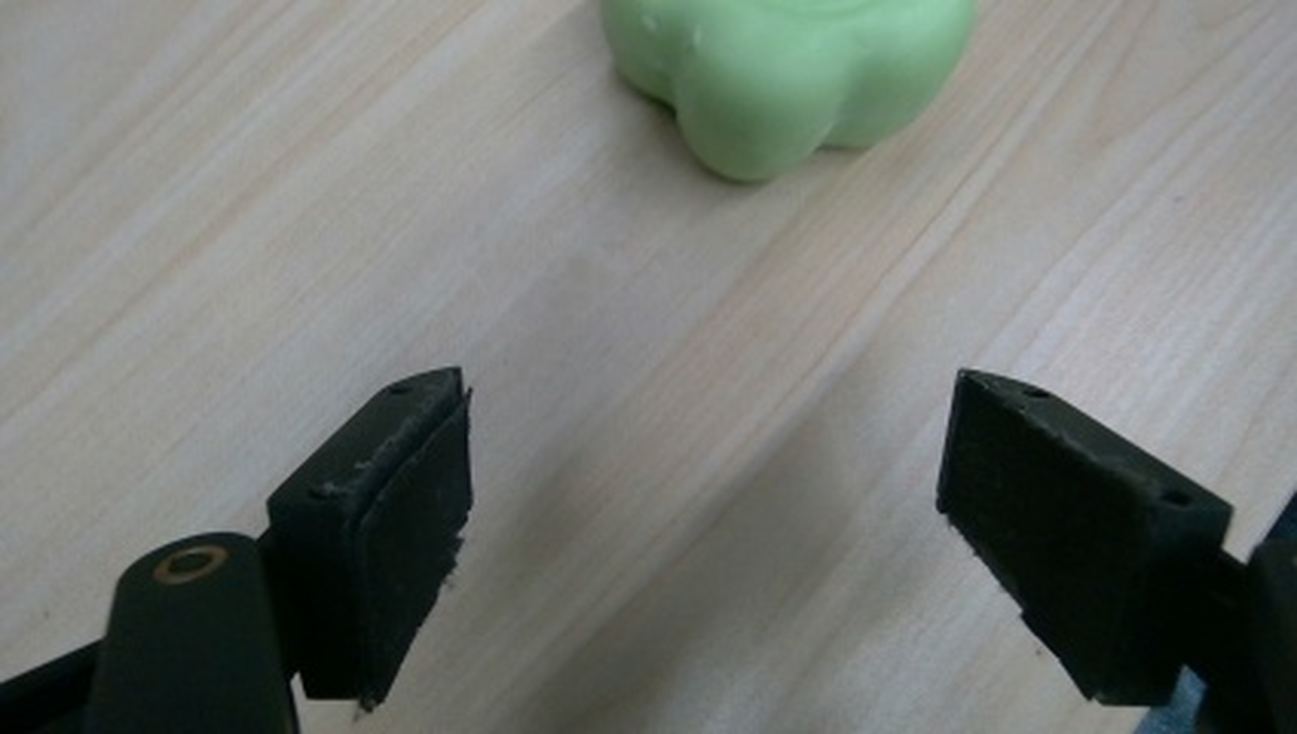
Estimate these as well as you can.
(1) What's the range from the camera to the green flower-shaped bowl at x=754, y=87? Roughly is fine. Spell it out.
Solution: eleven centimetres
